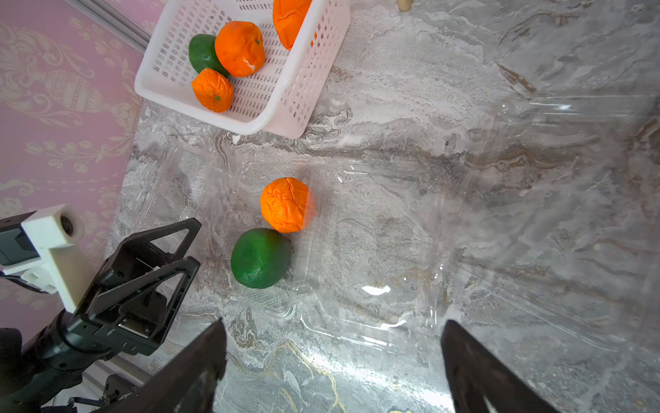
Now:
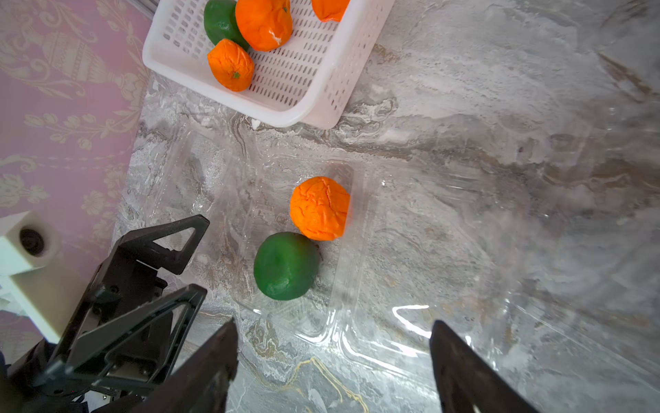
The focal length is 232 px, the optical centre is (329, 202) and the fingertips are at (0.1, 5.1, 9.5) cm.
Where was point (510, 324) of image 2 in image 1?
[446, 288]
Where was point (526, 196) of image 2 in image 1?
[452, 180]
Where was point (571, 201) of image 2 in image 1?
[485, 180]
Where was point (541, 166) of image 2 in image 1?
[462, 155]
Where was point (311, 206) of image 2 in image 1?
[276, 201]
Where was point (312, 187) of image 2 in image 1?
[278, 185]
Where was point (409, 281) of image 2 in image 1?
[366, 262]
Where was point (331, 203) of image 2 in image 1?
[294, 198]
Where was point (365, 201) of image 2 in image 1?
[328, 197]
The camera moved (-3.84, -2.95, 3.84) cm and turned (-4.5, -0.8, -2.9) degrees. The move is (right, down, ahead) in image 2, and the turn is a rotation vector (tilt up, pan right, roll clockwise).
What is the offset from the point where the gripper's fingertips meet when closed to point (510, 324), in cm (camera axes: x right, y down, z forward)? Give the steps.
In image 1: (446, 288)
Lens distortion: small
With the camera's turn undone = (446, 288) rotated by (4.5, 0.8, 2.9) degrees = (443, 274)
Disparity in x = 443 - 510 = -67 px
Pixels from centre = 443 - 329 = 114 px
Depth = (focal length * move right - pixels from centre * move ahead) / disparity = (232 * (-3.84) - 114 * 3.84) / (-67) = (-890.88 - 437.76) / (-67) = -1328.64 / (-67) = 19.8 cm
Right of the camera: about 15.4 cm
Down from the camera: about 9.8 cm
Offset = (right, down, depth) - fingertips = (15.4, 9.8, 19.8) - (0.1, 5.1, 9.5) = (15.3, 4.7, 10.3) cm
Is that point where the fingertips would close? no
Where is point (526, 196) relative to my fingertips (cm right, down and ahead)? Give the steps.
In image 1: (452, 180)
Lens distortion: small
With the camera's turn undone = (452, 180) rotated by (4.5, 0.8, 2.9) degrees = (459, 168)
Disparity in x = 459 - 526 = -67 px
Pixels from centre = 459 - 329 = 130 px
Depth = (focal length * move right - pixels from centre * move ahead) / disparity = (232 * (-3.84) - 130 * 3.84) / (-67) = (-890.88 - 499.2) / (-67) = -1390.08 / (-67) = 20.7 cm
Right of the camera = (x - centre x) * depth / focal length = (526 - 329) * 20.7 / 232 = 17.6 cm
Down from the camera = (y - centre y) * depth / focal length = (196 - 202) * 20.7 / 232 = -0.5 cm
Offset = (right, down, depth) - fingertips = (17.6, -0.5, 20.7) - (0.1, 5.1, 9.5) = (17.5, -5.6, 11.2) cm
Is that point where the fingertips would close? no
